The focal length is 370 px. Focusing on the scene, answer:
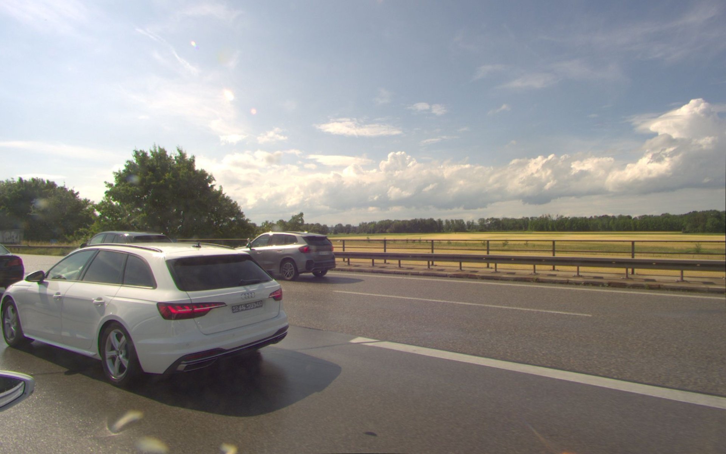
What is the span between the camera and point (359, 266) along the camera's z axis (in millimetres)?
16806

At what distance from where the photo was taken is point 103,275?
4401 millimetres

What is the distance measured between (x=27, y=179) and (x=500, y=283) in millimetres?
58851

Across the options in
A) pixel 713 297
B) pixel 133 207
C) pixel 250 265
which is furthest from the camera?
pixel 133 207

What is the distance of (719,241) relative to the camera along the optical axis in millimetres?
11124

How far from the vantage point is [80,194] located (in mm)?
46140

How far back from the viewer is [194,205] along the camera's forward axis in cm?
3222

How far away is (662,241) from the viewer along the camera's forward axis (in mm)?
11874

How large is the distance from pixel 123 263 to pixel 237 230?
1303 inches

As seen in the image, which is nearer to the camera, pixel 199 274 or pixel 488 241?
pixel 199 274

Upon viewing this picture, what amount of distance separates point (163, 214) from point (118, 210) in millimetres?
10909

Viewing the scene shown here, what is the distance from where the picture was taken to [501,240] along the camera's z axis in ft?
47.5

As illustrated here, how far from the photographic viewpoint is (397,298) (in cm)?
890

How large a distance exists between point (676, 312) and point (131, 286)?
9.21 m

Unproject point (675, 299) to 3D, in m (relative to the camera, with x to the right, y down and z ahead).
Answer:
(7.27, 1.48, 8.66)

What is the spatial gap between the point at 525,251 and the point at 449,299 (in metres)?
6.71

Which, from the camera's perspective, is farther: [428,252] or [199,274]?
[428,252]

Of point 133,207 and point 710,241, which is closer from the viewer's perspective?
point 710,241

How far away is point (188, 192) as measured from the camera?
31236 millimetres

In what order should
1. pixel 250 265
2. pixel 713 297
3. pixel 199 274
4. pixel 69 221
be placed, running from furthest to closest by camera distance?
pixel 69 221 > pixel 713 297 > pixel 250 265 > pixel 199 274

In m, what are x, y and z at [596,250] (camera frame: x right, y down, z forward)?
(8.06, 0.55, 12.85)

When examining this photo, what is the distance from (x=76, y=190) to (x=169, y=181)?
2258 centimetres

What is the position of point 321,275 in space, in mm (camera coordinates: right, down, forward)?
(-1561, 1489, 13762)
